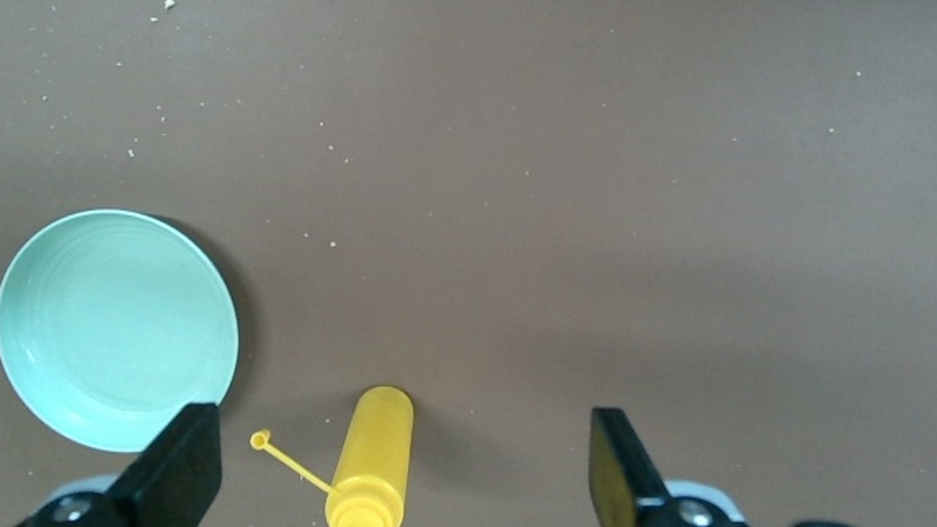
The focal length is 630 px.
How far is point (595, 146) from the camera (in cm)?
49.0
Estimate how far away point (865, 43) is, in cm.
47.2
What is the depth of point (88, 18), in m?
0.499
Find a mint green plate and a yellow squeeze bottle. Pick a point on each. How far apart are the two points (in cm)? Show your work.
Mint green plate: at (116, 328), depth ≈ 52.0 cm
Yellow squeeze bottle: at (368, 491), depth ≈ 37.7 cm
Offset in the image plane ≈ 23.7 cm
Depth offset = 52.0 - 37.7 = 14.3 cm
Distance = √(offset in the image plane² + depth offset²) = √(23.7² + 14.3²) = 27.7 cm
